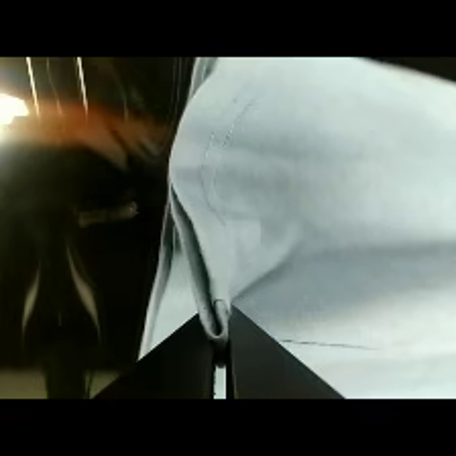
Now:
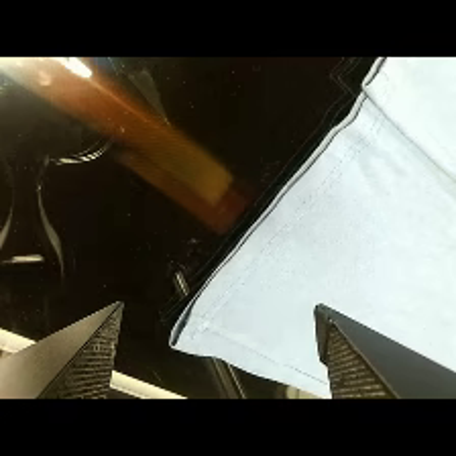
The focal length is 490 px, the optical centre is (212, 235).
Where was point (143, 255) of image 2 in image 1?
out of view
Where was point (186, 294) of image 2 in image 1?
out of view
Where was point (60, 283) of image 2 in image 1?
out of view
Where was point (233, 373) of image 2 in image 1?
out of view
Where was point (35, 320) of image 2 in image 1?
out of view
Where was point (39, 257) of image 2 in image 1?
out of view
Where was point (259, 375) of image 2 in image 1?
out of view
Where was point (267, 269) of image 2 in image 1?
out of view
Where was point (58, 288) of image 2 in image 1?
out of view
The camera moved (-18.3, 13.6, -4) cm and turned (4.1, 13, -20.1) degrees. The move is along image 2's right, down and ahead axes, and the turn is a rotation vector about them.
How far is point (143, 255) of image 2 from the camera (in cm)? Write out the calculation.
In image 1: out of view, so can't triangulate
Depth by eye ~ 28.5 cm
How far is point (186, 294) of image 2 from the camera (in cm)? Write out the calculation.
In image 1: out of view, so can't triangulate
Depth by eye ~ 30.5 cm
